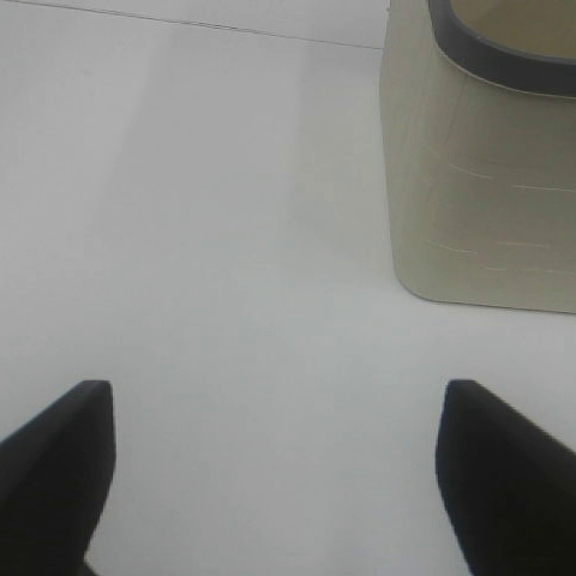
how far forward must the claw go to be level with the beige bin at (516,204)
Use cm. 24.8
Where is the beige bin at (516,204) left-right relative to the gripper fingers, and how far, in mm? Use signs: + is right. 149
